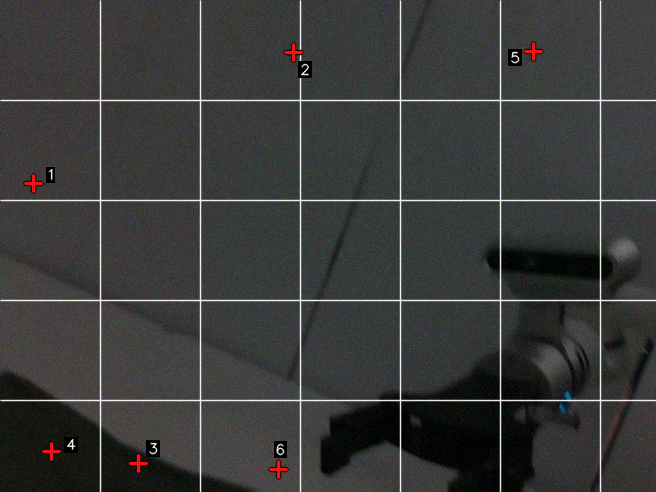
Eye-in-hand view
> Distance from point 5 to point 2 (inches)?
12.5
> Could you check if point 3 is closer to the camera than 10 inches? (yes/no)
no
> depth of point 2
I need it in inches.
34.4
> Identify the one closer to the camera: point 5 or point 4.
point 4
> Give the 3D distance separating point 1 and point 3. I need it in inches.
25.4
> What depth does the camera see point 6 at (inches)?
22.0
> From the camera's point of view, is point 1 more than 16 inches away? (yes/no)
yes
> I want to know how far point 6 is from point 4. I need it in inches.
7.7
